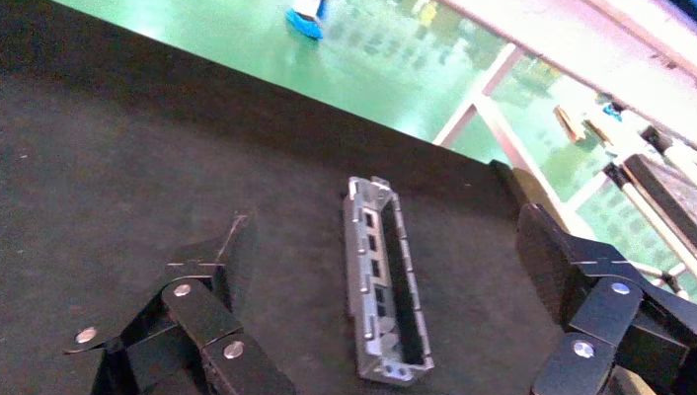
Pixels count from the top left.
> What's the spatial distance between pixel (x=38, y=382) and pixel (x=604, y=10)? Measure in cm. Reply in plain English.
Pixel (x=604, y=10) lies at a distance from pixel (x=38, y=382) of about 25.6 centimeters.
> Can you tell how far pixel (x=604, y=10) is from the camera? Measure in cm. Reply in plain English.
The camera depth at pixel (x=604, y=10) is 17.7 centimeters.
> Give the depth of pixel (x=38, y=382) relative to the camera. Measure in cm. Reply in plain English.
Pixel (x=38, y=382) sits 14.4 centimeters from the camera.
